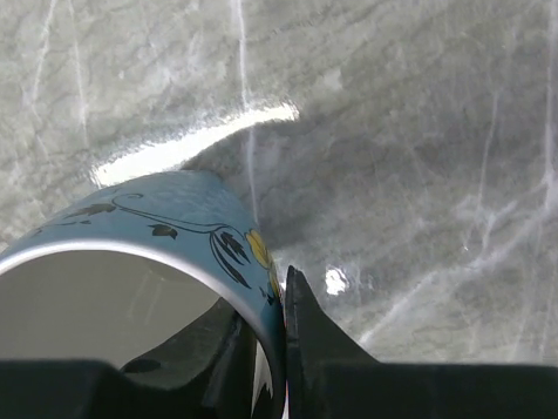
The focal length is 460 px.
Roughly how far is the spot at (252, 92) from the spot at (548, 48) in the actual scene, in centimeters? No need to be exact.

11 centimeters

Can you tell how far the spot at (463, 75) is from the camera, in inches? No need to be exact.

7 inches

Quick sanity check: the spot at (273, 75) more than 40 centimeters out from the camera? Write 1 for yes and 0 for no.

0

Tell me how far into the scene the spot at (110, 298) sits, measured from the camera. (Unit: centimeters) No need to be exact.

15 centimeters

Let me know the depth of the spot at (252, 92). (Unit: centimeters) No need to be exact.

19 centimeters

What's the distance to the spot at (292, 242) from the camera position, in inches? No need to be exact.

8 inches

